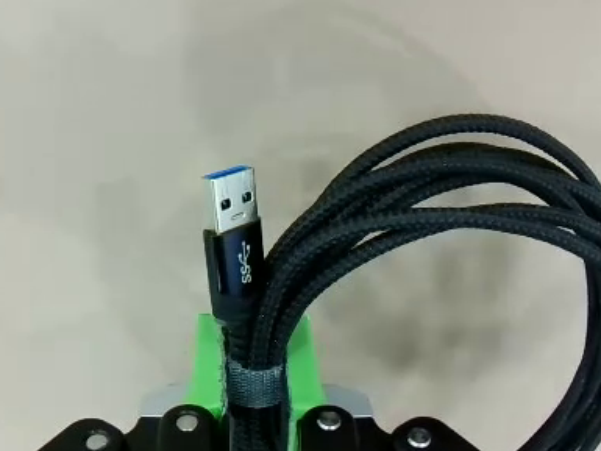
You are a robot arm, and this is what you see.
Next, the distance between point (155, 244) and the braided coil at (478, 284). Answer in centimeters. 11.1 centimeters
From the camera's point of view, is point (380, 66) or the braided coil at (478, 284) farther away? the braided coil at (478, 284)
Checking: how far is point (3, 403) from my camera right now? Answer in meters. 0.203 meters
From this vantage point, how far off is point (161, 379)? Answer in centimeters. 20.0 centimeters
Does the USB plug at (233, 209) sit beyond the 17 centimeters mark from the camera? no
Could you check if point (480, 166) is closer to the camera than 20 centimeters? yes
